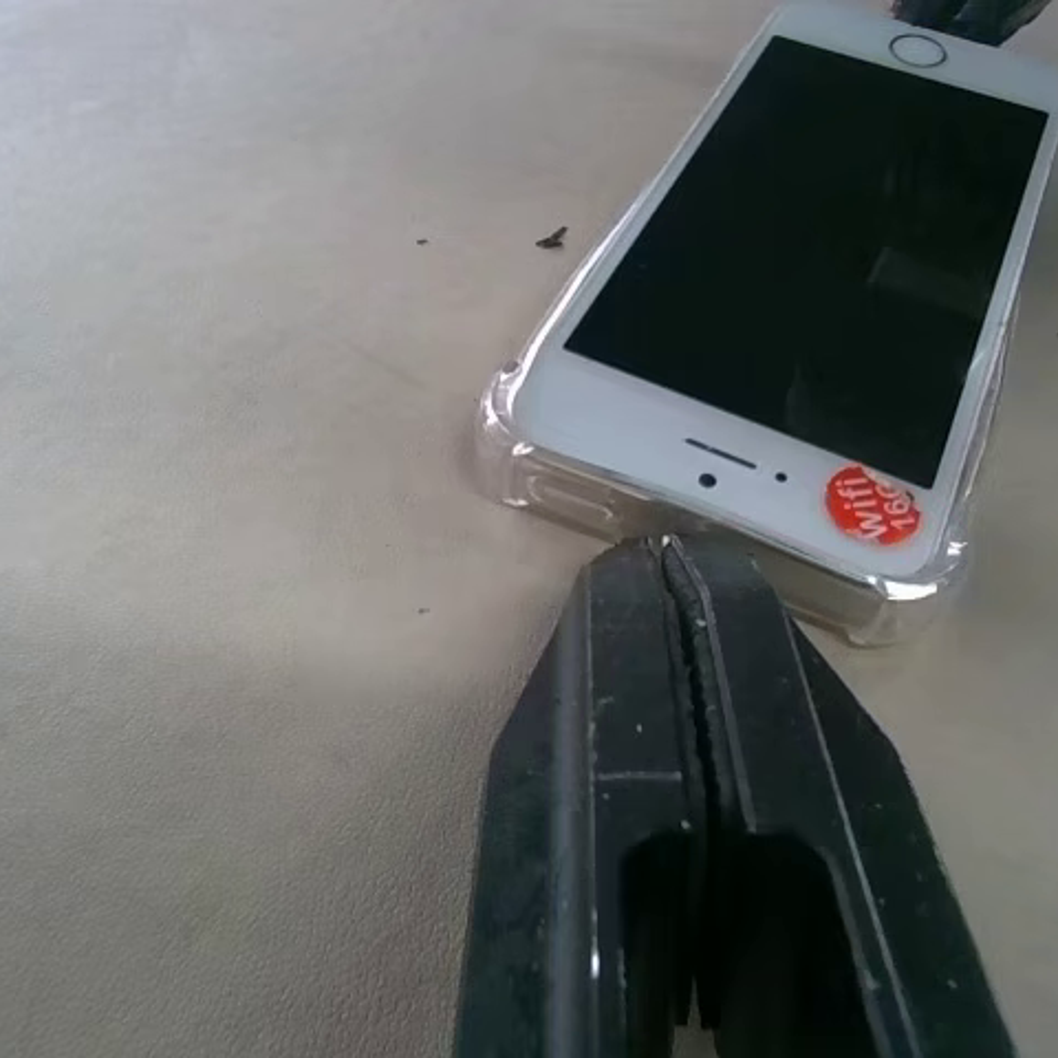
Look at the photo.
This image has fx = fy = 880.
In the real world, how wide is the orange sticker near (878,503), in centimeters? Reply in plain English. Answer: The orange sticker near (878,503) measures 1.1 centimeters across.
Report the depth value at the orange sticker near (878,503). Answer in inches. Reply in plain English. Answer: The distance from the camera to the orange sticker near (878,503) is 4.0 inches.
